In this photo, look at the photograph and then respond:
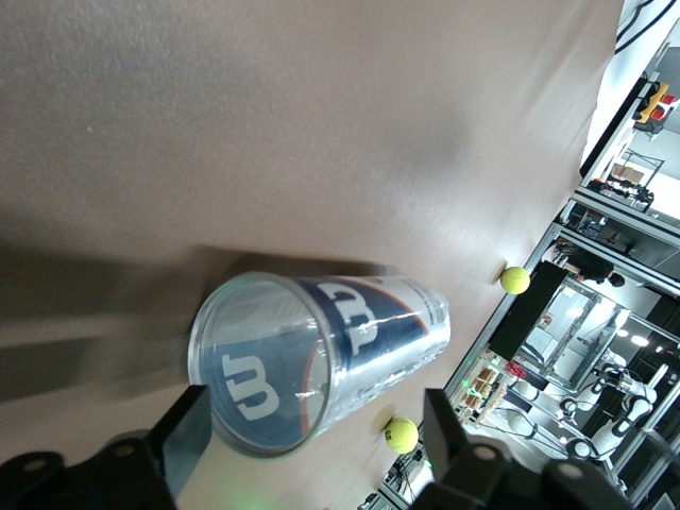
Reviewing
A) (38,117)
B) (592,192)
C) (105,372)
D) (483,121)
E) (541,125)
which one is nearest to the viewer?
(38,117)

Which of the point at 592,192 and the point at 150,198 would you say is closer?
the point at 150,198

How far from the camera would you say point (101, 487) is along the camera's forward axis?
0.095m

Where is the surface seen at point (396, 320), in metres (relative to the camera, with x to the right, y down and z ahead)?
(0.027, 0.031, 0.211)

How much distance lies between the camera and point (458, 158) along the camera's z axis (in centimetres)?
34.5

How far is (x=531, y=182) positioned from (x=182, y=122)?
654mm

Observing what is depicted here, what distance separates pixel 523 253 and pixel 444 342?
944mm

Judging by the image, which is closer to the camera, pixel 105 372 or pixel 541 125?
pixel 105 372

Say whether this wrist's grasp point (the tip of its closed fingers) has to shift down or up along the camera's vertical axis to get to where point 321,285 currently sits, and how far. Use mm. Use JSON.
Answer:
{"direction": "up", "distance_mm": 51}

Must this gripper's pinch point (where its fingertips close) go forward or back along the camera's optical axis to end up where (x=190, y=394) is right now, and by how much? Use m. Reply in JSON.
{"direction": "back", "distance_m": 0.021}

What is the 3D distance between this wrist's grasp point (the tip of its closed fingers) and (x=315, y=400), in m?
0.031

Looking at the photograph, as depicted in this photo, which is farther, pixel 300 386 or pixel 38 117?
pixel 300 386

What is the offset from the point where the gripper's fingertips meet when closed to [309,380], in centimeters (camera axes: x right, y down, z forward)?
(-0.6, -0.3, 3.5)

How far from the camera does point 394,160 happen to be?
10.16 inches

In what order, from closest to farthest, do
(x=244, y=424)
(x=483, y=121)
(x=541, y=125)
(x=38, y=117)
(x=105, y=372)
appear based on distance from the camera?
(x=38, y=117) < (x=105, y=372) < (x=244, y=424) < (x=483, y=121) < (x=541, y=125)

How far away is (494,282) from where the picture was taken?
37.75 inches

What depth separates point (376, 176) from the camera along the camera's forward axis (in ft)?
0.821

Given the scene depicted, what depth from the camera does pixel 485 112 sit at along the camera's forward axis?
1.104ft

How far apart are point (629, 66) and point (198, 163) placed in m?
1.041

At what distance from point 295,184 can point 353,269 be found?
4.49 inches

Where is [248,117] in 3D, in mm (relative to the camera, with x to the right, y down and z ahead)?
(-35, -52, 151)

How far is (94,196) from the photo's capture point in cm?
12.1

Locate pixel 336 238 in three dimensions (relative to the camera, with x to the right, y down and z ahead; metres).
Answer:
(-0.004, -0.013, 0.251)

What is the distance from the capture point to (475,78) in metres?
0.288

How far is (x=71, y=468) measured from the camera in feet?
0.355

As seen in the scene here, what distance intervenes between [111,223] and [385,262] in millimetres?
233

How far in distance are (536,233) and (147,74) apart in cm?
115.6
